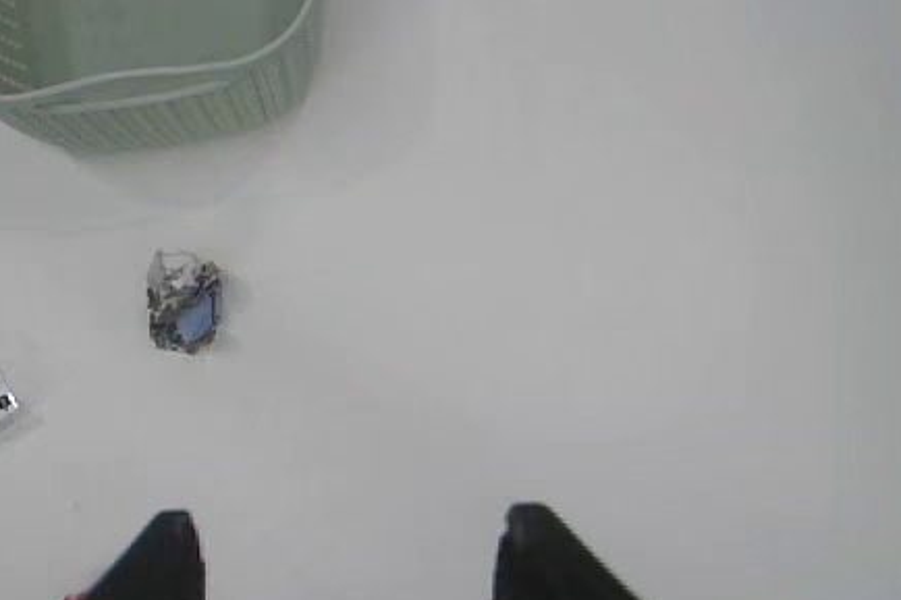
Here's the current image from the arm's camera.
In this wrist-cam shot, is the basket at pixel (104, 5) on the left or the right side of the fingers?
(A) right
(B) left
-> B
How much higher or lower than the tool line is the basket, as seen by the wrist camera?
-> Up: 0.012 metres
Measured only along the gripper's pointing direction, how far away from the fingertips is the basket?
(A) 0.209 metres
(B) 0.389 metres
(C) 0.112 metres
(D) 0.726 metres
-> B
